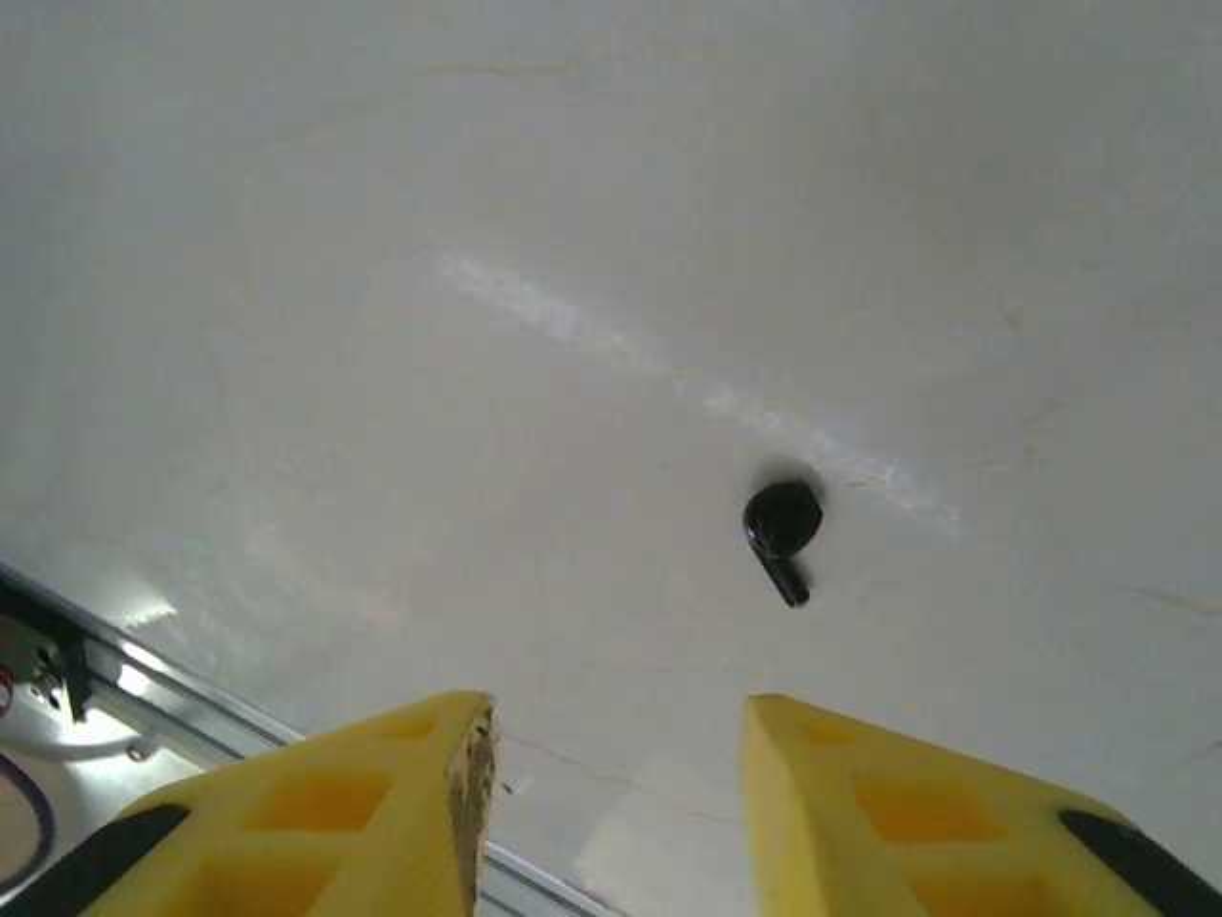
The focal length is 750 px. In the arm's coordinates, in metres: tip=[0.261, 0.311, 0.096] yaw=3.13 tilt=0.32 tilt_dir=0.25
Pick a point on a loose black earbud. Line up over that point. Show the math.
Loose black earbud: pixel (783, 526)
Going straight down, the gripper lands at: (731, 434)
Offset right in the image ~ 0.014 m
Offset up in the image ~ -0.015 m
Image right, in the arm's axes = (cos(yaw), sin(yaw)) = (cos(3.13), sin(3.13)) = (-1.000, 0.012)
Image up, in the arm's axes = (-sin(yaw), cos(yaw)) = (-0.012, -1.000)
Move = offset right * image right + offset up * image up = 0.014 * (-1.000, 0.012) + (-0.015) * (-0.012, -1.000) = (-0.014, 0.015) m
New position = tip + move = (0.261, 0.311) + (-0.014, 0.015) = (0.247, 0.326) m
Distance to move = sqrt((-0.014)**2 + 0.015**2) = 0.021 m
Lined up to begin with (within 0.02 m)? 0.021 >= 0.02, so no
